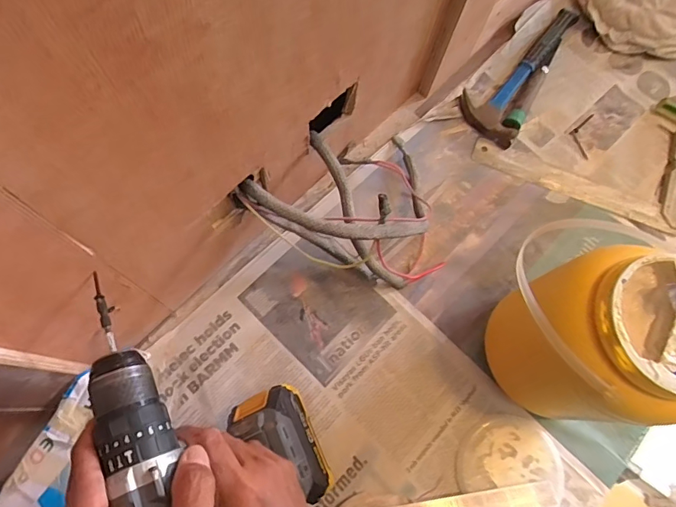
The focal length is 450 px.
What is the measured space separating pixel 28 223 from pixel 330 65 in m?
0.276

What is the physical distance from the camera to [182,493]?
0.874ft

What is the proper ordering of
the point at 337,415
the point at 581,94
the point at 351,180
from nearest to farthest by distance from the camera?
the point at 337,415 < the point at 351,180 < the point at 581,94

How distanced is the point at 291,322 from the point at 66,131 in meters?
0.351

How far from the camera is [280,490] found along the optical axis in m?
0.334

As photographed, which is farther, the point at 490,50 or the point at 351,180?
the point at 490,50

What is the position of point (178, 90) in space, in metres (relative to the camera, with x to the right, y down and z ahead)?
(-0.101, -0.103, 0.281)

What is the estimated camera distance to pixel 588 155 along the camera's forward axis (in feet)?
2.098

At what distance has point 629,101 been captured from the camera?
64.5 centimetres

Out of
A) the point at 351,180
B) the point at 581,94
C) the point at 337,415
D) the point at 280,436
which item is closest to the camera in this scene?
the point at 280,436

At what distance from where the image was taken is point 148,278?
43.1 cm

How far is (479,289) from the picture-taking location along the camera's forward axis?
0.584 meters

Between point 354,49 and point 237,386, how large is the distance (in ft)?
1.241

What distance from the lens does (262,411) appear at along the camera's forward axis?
16.85 inches

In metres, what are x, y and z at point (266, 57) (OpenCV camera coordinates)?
(-0.052, -0.143, 0.326)

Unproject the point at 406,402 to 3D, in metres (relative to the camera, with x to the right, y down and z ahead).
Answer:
(0.081, 0.177, 0.525)

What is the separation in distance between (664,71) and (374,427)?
64.4 cm

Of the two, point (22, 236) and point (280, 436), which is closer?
point (22, 236)

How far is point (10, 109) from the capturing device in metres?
0.205

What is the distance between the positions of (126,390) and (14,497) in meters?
0.172

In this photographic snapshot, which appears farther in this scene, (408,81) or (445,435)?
(408,81)

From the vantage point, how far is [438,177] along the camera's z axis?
62.0 cm

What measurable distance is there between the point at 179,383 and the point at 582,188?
1.932 ft
